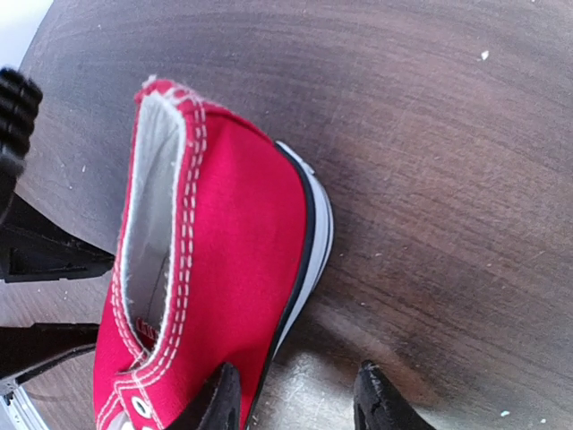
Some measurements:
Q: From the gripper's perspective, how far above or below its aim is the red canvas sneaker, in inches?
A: up 2.1 in
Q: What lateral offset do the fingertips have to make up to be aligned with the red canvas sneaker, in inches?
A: left 0.7 in
